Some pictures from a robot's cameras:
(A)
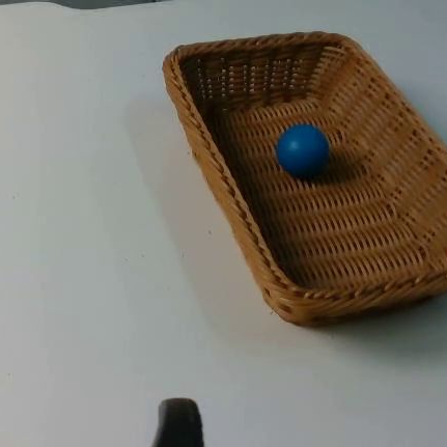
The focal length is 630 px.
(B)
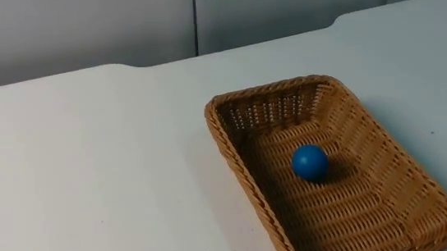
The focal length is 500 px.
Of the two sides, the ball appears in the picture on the right.
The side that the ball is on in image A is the right.
